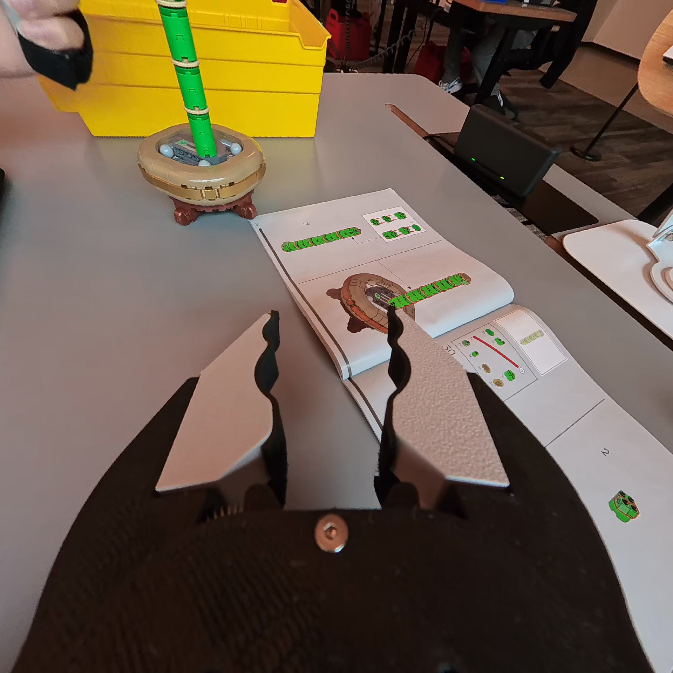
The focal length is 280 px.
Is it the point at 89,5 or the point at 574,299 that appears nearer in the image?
the point at 574,299

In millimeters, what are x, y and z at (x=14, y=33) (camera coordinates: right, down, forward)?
(-216, -203, 189)

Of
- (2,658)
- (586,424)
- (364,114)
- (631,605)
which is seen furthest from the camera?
(364,114)

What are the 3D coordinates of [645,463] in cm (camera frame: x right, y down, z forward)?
(20.4, 8.4, 18.6)

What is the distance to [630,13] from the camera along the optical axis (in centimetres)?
430.8

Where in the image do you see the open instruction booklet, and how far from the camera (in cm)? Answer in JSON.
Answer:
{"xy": [382, 262], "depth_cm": 26.4}

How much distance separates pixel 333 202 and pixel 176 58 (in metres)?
0.167

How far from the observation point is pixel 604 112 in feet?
10.163

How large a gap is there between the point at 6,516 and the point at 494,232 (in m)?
0.432

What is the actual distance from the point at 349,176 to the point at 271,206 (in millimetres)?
115

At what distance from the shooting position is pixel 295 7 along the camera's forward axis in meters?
0.396

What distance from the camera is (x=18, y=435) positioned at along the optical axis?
15.4cm

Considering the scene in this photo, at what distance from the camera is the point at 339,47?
2884 millimetres

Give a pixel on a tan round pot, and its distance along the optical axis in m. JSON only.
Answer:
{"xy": [202, 175], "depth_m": 0.221}

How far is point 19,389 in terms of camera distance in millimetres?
167

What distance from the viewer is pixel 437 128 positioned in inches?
18.31

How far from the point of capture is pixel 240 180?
23.7cm

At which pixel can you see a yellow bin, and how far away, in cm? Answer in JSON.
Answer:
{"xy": [218, 54], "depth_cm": 29.4}

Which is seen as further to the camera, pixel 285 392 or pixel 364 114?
pixel 364 114

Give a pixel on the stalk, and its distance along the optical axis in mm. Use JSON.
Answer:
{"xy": [189, 80], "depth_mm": 193}

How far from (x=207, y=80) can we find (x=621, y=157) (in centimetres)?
355.7
